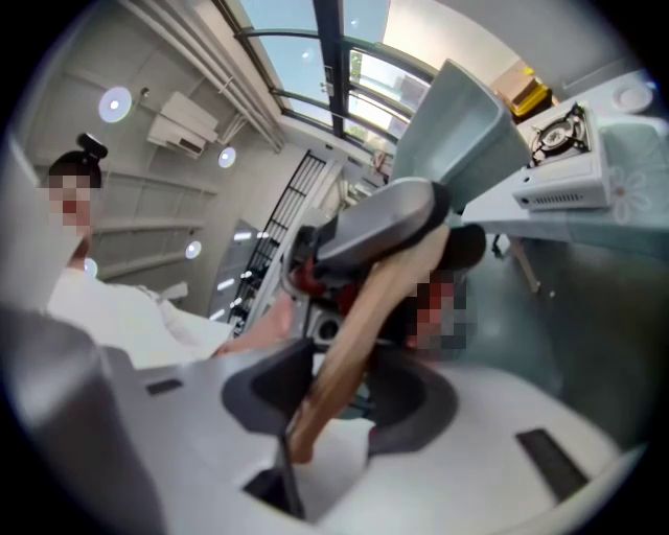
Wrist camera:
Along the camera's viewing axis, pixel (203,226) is 468.8 centimetres out.
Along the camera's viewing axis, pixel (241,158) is 448.6 centimetres out.
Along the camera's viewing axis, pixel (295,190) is 484.7 centimetres out.
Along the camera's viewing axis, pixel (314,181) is 479.2 centimetres out.
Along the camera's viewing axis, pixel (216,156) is 370.3 centimetres out.
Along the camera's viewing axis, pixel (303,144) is 429.0 centimetres out.
